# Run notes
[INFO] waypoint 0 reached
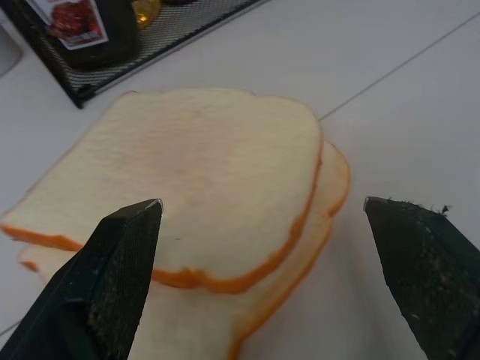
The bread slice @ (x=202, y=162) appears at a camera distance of 147 mm.
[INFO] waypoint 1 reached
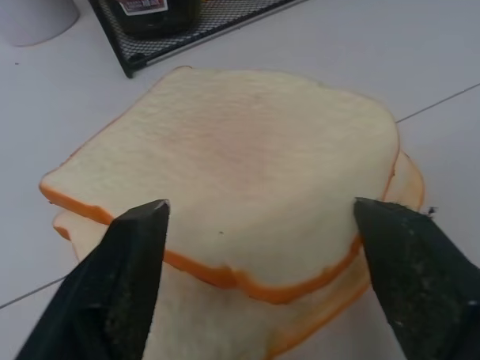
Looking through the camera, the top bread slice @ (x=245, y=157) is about 132 mm away.
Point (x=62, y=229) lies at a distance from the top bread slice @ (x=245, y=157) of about 97 mm.
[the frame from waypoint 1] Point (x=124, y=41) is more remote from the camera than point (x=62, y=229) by 123 mm.
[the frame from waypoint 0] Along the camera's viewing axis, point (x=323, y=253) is 130 mm out.
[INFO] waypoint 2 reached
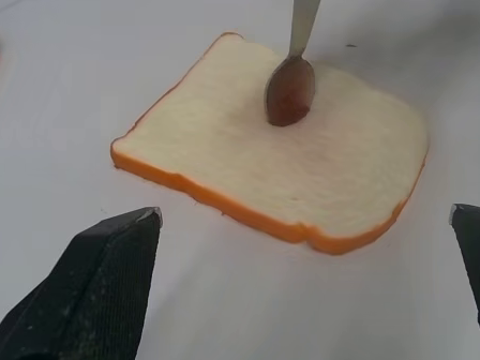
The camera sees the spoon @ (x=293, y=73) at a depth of 198 mm.
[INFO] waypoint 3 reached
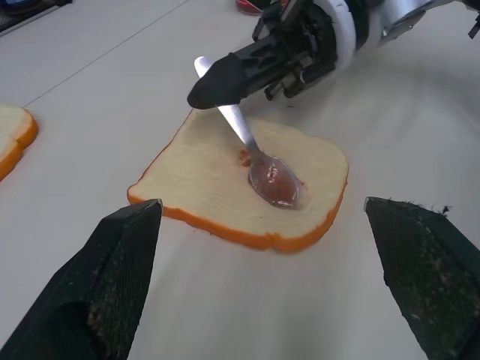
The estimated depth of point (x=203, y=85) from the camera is 194 mm.
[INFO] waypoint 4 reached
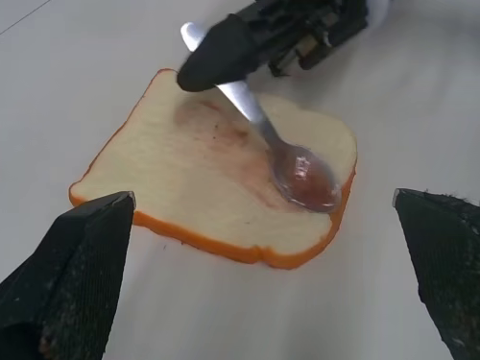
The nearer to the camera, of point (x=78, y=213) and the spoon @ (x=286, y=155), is point (x=78, y=213).
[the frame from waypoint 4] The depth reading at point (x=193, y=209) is 202 mm.
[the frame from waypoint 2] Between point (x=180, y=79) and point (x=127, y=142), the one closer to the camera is point (x=127, y=142).
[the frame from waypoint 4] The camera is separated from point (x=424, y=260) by 89 mm.
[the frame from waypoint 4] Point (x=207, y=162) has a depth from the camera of 219 mm.
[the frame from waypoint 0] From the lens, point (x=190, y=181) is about 140 mm away.
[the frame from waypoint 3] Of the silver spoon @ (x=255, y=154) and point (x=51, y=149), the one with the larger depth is point (x=51, y=149).
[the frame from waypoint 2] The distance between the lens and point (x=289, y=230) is 186 mm.
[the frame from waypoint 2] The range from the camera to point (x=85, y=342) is 65 mm.
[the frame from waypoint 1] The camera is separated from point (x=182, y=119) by 163 mm.
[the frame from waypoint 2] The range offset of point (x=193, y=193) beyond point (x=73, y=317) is 143 mm.
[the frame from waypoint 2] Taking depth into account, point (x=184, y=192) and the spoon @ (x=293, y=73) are 77 mm apart.
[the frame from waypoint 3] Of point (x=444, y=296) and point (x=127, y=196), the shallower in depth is point (x=444, y=296).
